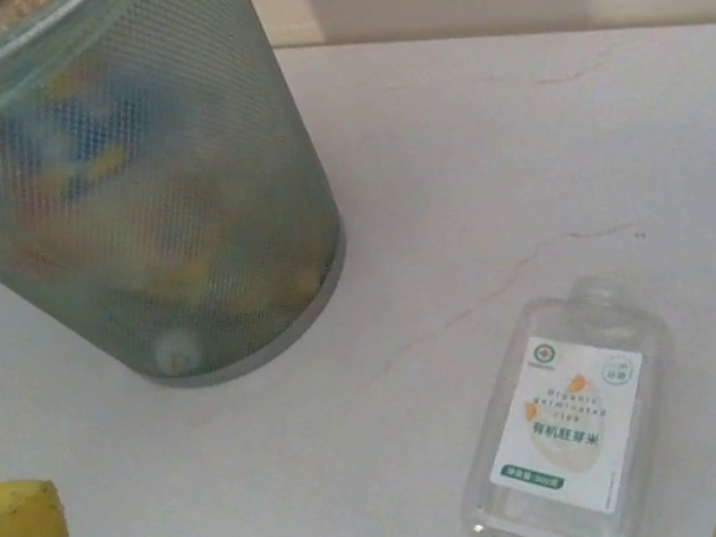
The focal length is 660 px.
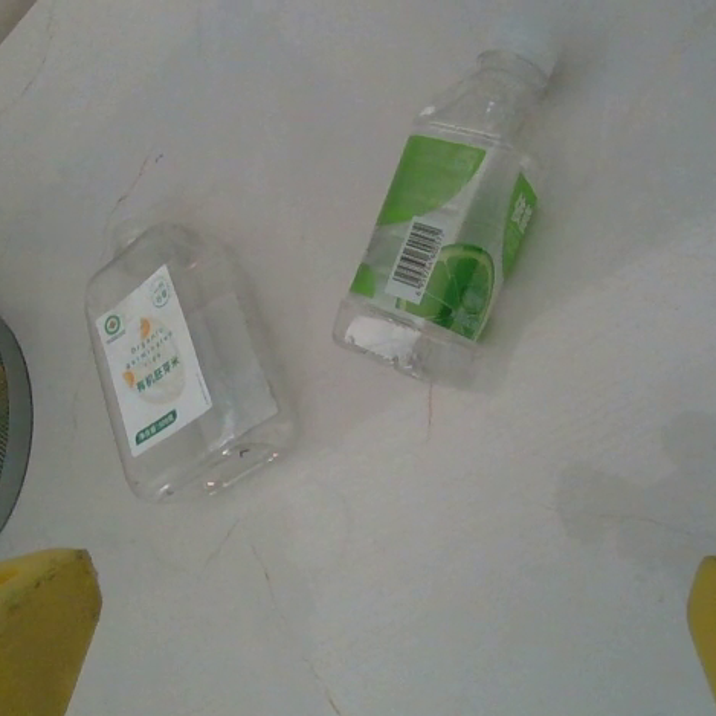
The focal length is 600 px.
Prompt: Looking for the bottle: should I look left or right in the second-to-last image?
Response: Right.

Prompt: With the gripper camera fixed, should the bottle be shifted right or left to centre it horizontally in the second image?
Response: Right.

